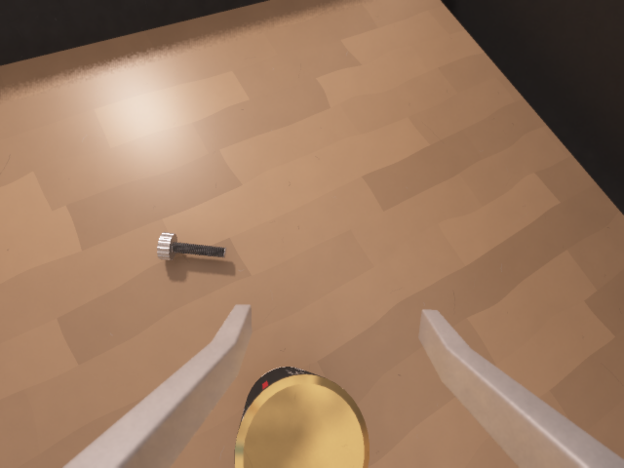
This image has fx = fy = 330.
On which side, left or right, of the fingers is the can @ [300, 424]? Left
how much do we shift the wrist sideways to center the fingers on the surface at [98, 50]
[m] 0.244 meters left
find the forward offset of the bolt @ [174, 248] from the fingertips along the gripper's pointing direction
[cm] Roughly 15.6 centimeters
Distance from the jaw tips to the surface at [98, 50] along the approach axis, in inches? Roughly 11.2 inches
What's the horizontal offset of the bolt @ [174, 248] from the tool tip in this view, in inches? 5.1 inches left
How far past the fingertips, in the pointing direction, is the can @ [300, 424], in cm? Roughly 1.5 centimeters
